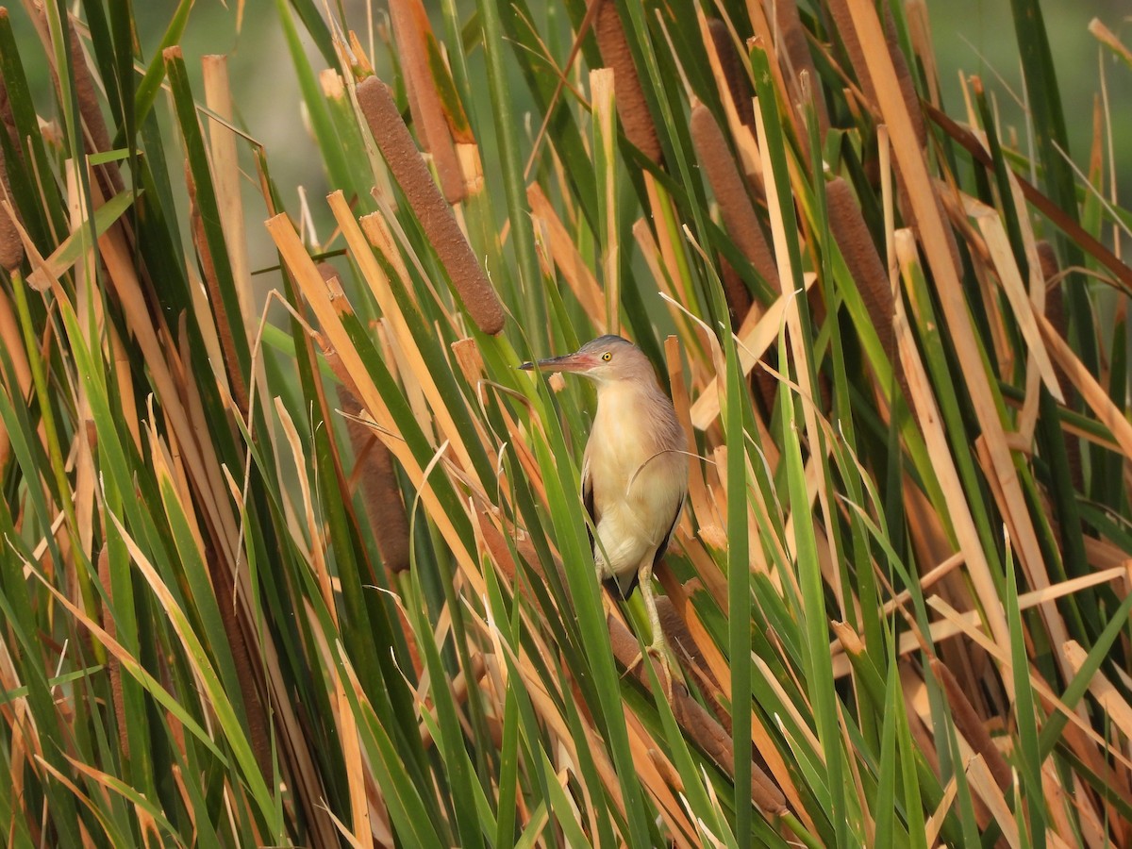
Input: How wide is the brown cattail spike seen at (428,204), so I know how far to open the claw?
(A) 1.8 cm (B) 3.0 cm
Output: A
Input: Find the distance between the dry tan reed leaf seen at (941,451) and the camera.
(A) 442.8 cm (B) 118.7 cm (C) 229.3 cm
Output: B
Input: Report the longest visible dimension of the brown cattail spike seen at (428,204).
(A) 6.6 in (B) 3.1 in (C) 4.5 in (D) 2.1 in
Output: A
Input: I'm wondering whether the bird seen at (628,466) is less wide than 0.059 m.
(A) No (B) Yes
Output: A
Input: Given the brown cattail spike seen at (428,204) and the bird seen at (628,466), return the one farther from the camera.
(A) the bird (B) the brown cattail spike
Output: A
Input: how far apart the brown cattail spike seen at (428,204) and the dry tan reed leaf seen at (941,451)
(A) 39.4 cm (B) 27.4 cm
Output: A
